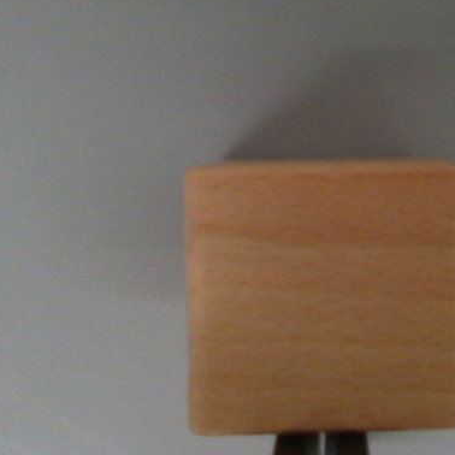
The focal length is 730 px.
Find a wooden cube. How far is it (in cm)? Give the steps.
Location: (324, 265)
Endpoints: (322, 161), (326, 429)
Apparent size = sqrt((326 - 322)^2 + (429 - 161)^2) = 268 px
Real size ≈ 4.3 cm
Depth = focal length * real size / apparent size = 730 * 4.3 / 268 = 11.7 cm
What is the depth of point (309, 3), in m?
0.151
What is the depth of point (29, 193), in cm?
15.2
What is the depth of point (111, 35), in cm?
15.1
